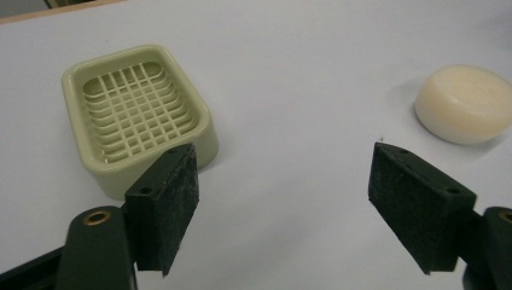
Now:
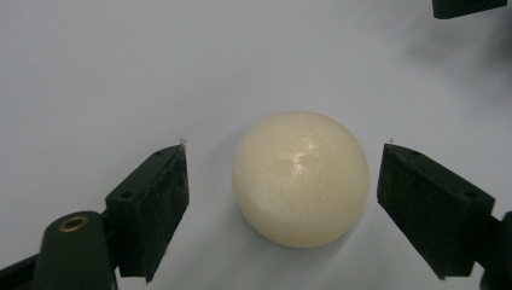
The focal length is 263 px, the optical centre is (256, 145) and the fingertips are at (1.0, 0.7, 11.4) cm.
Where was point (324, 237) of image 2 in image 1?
[491, 131]
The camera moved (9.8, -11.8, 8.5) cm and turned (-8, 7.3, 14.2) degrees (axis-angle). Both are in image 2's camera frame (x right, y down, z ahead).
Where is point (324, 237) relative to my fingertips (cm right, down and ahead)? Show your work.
In image 1: (491, 131)
Lens distortion: small
With the camera's turn undone = (491, 131) rotated by (8, -7.3, -14.2) degrees = (429, 47)
Disparity in y = 47 − 237 = -190 px
Pixels from centre = 47 − 145 = -98 px
Depth = (focal length × move down − pixels from centre × move ahead) ÷ disparity = (263 × (-11.8) − (-98) × 8.5) ÷ (-190) = (-3103.4 − (-833)) ÷ (-190) = -2270.4 ÷ (-190) = 11.9 cm
Right of the camera = (x − centre x) × depth ÷ focal length = (324 − 256) × 11.9 ÷ 263 = 3.1 cm
Down from the camera = (y − centre y) × depth ÷ focal length = (237 − 145) × 11.9 ÷ 263 = 4.2 cm
Offset = (right, down, depth) − fingertips = (3.1, 4.2, 11.9) − (1.0, 0.7, 11.4) = (2.1, 3.5, 0.5) cm
Is that point where the fingertips would close? no
